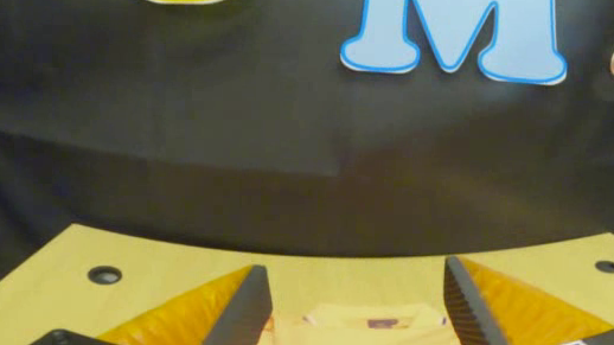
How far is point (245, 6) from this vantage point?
552mm

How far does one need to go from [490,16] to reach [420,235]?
0.458 meters

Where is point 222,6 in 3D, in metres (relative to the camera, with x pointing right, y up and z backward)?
(-0.147, 0.298, -0.553)

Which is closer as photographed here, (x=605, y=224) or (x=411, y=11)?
(x=411, y=11)

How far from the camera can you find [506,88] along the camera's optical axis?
0.574 m

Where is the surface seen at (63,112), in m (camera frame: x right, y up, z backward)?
(-0.462, 0.100, -0.602)

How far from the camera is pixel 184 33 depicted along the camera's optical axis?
56.5cm

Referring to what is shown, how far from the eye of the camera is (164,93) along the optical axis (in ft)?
1.929

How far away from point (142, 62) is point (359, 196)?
1.468ft

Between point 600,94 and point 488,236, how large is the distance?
396mm

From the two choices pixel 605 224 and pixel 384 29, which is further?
pixel 605 224

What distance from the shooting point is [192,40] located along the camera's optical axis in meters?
0.568

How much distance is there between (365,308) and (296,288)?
11.3 cm

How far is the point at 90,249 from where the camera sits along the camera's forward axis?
0.581m

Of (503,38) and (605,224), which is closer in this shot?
(503,38)

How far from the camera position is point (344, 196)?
63.0 centimetres

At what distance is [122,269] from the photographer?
21.66 inches

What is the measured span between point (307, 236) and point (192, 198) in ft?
0.682

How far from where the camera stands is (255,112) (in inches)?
23.27

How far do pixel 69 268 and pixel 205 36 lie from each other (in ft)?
1.607

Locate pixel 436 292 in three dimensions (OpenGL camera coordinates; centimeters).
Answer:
(19.5, -22.4, -55.3)
